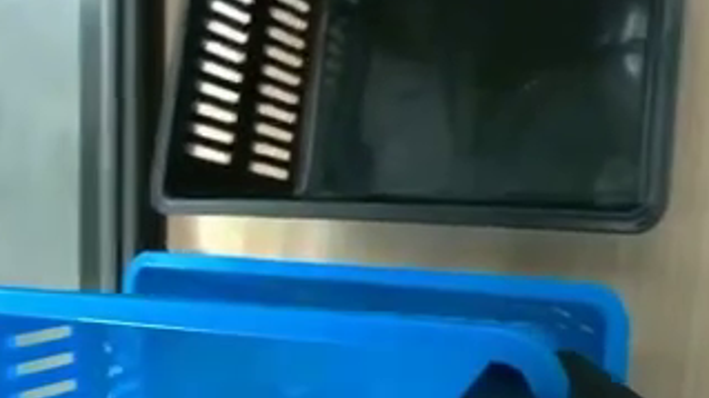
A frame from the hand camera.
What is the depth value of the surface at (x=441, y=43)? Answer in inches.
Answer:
10.2 inches
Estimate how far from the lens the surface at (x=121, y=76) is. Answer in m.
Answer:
0.391 meters
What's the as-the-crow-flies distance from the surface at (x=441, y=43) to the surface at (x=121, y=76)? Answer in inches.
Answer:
7.8 inches
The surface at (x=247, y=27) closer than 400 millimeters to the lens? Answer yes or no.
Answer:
Yes
